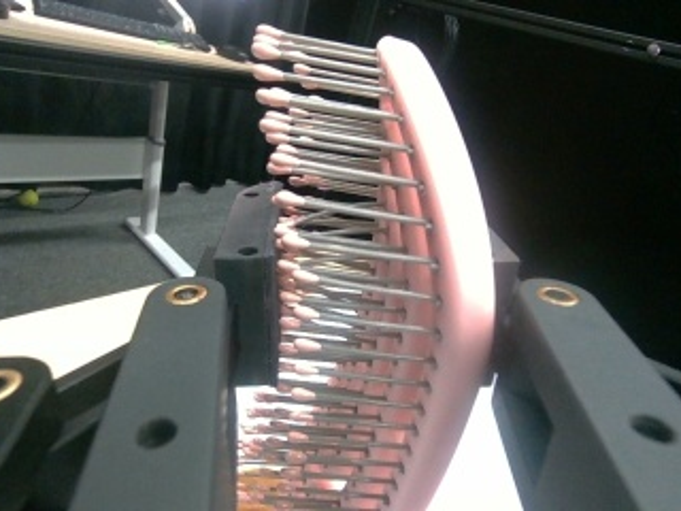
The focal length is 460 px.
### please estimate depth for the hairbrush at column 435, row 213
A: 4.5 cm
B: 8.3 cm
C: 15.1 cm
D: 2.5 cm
B

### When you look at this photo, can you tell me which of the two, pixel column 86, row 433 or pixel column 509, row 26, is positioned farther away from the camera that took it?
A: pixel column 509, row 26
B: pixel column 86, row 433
A

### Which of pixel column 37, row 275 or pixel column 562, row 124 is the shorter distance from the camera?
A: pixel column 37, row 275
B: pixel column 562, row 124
B

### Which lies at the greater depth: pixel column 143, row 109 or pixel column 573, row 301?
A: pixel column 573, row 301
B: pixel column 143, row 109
B

